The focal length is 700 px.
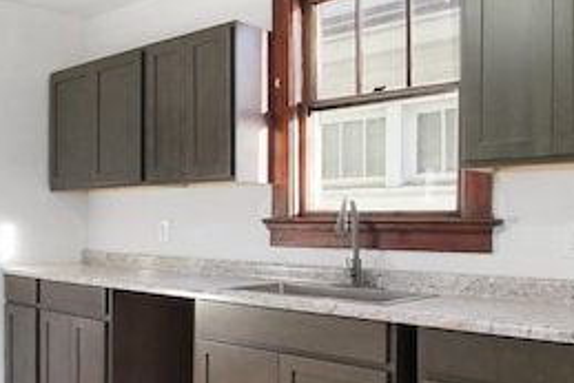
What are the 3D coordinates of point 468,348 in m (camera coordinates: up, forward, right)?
(-0.51, 2.41, 0.55)

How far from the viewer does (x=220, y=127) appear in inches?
138

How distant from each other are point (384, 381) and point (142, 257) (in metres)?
2.10

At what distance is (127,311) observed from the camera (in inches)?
139

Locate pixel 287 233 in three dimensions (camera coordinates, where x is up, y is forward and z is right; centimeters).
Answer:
(-22, 362, -2)

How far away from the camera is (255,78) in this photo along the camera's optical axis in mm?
3631

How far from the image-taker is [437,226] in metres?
3.16

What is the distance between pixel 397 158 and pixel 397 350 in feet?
3.81

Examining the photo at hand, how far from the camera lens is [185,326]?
153 inches

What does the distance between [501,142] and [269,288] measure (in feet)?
4.16

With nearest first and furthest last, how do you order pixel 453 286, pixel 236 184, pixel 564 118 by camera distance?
pixel 564 118 < pixel 453 286 < pixel 236 184

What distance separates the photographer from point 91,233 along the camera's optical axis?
4.62 metres

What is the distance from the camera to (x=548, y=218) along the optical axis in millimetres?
2955

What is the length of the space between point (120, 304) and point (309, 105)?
139cm

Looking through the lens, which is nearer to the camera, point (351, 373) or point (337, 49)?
point (351, 373)

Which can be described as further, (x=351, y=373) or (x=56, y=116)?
(x=56, y=116)

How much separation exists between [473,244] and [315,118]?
1.03m

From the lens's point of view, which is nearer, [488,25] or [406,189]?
[488,25]

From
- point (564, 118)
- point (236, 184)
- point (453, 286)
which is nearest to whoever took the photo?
point (564, 118)

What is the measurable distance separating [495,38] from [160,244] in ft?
7.31

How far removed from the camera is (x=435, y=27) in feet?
11.0

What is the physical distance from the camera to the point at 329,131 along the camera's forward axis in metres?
3.68

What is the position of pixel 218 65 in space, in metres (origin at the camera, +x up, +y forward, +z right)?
(0.62, 3.53, -0.35)
